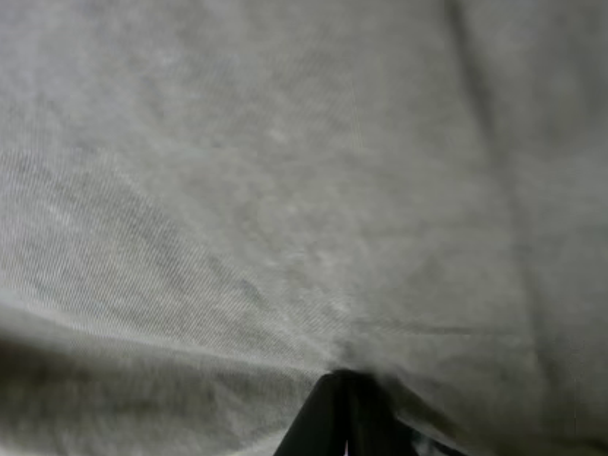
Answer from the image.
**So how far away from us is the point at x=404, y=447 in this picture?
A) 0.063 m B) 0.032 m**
A

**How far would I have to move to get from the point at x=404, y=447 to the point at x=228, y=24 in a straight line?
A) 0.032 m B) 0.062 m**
B

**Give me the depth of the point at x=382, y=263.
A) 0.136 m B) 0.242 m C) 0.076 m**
C

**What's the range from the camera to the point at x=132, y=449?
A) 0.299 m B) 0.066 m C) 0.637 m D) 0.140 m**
D

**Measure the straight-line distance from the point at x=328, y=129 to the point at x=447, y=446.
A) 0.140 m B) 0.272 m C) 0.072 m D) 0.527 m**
C

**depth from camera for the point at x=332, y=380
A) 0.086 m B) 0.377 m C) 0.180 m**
A

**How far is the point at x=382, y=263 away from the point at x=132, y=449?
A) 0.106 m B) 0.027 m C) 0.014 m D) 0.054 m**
A

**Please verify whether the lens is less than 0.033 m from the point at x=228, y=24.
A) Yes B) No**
B

